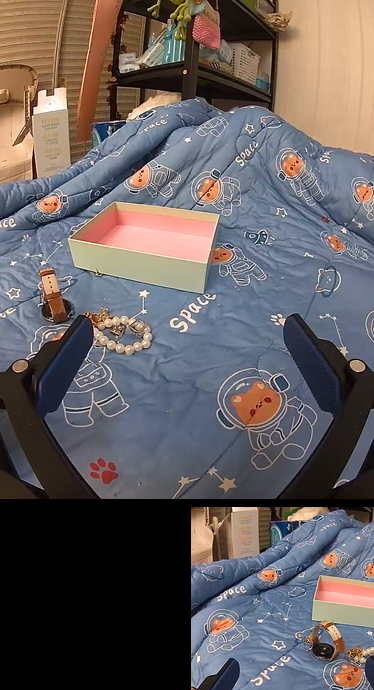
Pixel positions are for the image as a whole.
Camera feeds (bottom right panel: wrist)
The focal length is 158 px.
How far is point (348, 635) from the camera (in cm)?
29.6
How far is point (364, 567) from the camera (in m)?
0.48
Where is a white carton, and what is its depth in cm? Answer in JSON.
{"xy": [245, 527], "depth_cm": 54.7}
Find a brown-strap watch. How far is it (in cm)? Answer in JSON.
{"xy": [326, 643], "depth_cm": 27.6}
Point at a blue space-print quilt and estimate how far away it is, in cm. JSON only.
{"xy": [277, 671], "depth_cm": 21.3}
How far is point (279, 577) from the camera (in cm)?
43.1
